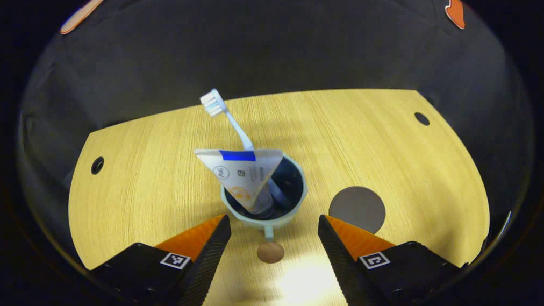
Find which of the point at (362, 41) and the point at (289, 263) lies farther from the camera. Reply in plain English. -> Looking at the point at (362, 41) and the point at (289, 263), the one further back is the point at (362, 41).
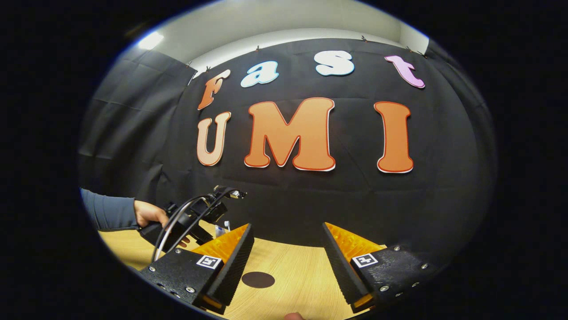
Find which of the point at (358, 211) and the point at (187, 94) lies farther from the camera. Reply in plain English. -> Looking at the point at (358, 211) and the point at (187, 94), the one further back is the point at (187, 94).
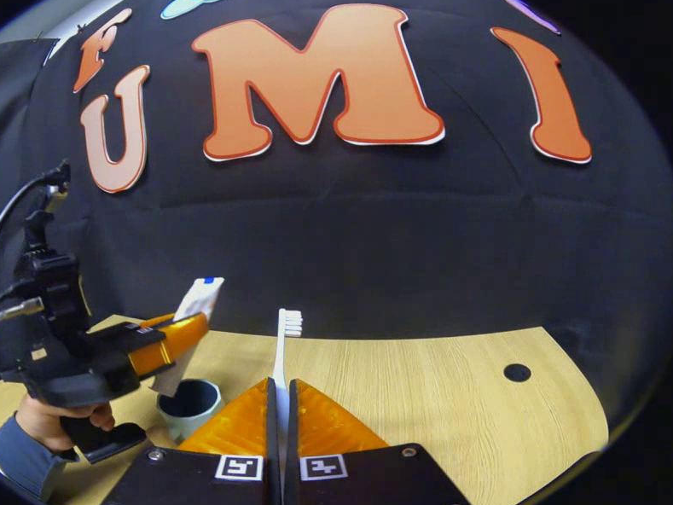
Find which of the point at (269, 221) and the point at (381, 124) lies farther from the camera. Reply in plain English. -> Looking at the point at (269, 221) and the point at (381, 124), the one further back is the point at (269, 221).
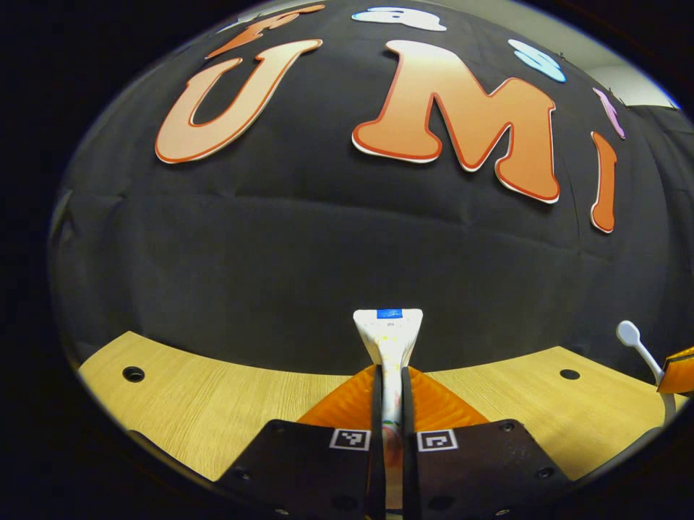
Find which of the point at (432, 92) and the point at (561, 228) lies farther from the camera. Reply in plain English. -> Looking at the point at (432, 92) and the point at (561, 228), the one further back is the point at (561, 228).
